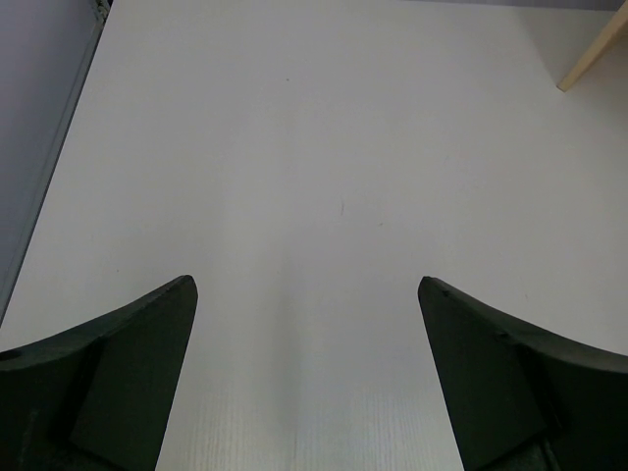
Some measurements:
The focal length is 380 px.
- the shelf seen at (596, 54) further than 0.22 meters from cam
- Yes.
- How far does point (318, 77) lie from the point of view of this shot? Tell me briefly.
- 0.518 meters.
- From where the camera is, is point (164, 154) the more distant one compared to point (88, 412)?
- Yes.
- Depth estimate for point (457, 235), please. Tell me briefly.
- 0.428 meters, roughly.
